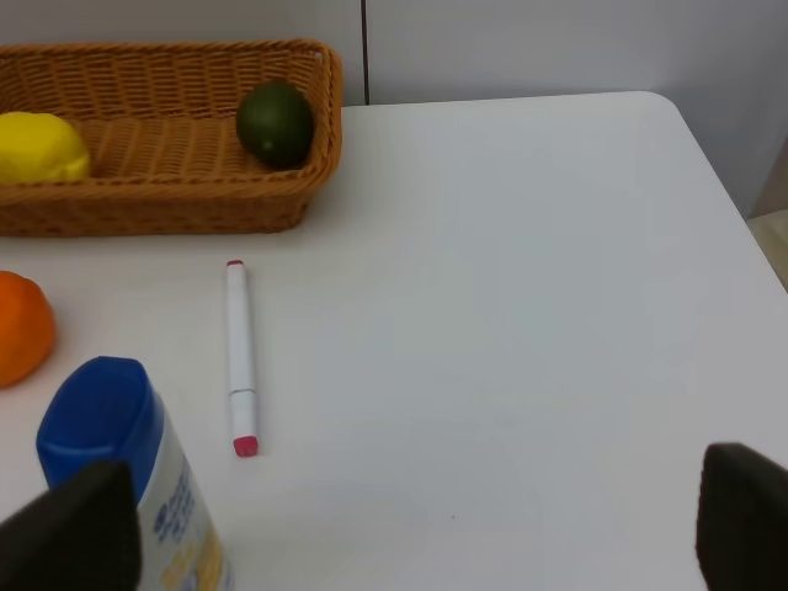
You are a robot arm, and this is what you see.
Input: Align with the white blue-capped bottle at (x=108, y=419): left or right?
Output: left
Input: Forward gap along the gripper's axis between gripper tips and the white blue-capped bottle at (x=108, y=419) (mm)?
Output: 119 mm
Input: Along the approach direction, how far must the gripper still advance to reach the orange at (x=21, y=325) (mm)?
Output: 301 mm
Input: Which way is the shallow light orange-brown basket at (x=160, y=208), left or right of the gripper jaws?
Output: left
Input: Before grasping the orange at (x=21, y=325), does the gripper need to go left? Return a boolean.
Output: true
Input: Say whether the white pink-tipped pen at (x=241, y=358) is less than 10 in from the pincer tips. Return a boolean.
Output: false
